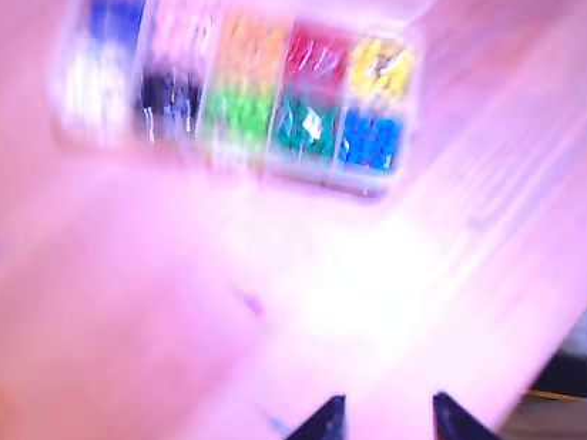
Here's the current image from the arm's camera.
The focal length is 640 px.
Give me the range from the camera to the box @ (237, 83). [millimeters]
Approximately 243mm
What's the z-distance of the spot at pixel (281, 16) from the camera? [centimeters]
Approximately 25.2cm
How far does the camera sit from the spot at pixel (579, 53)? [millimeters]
Approximately 270mm
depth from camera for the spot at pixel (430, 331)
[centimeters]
Approximately 23.8cm
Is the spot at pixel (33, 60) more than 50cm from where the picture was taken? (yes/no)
No
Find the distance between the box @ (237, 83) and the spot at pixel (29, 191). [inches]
Approximately 3.2in
